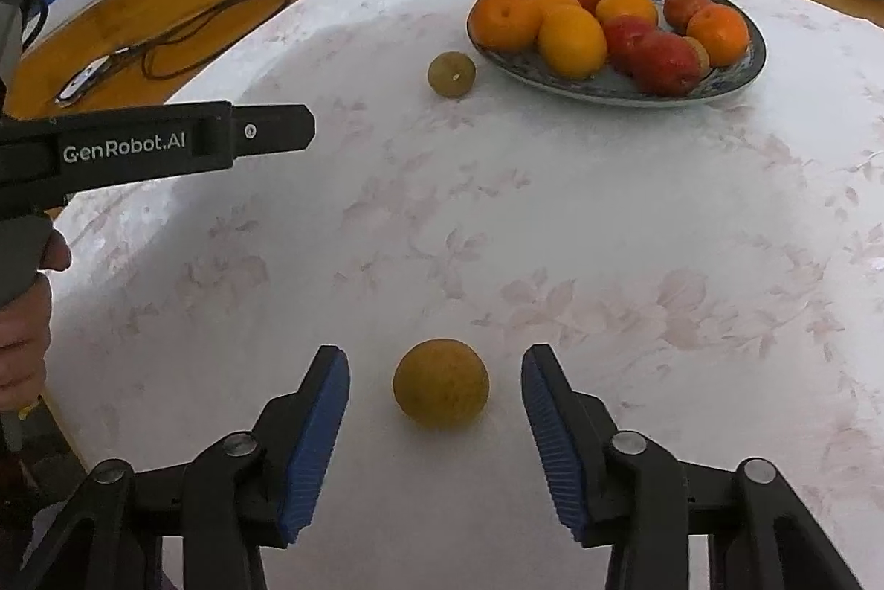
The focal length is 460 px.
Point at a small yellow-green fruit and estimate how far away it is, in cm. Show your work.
Position in the image: (450, 74)
Endpoints: (428, 67), (473, 82)
Apparent span = √((473 − 428)² + (82 − 67)²) = 47 px
Real span ≈ 2.4 cm
Depth = focal length × real span ÷ apparent span = 460 × 2.4 ÷ 47 = 23.5 cm
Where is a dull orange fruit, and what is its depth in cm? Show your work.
Position in the image: (440, 382)
Endpoints: (392, 385), (489, 385)
Apparent span = 489 − 392 = 97 px
Real span ≈ 2.8 cm
Depth = focal length × real span ÷ apparent span = 460 × 2.8 ÷ 97 = 13.3 cm
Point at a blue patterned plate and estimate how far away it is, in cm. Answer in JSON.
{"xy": [744, 70], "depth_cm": 18.7}
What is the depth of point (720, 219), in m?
0.16
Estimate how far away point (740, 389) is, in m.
0.12
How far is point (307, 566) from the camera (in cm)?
11.0
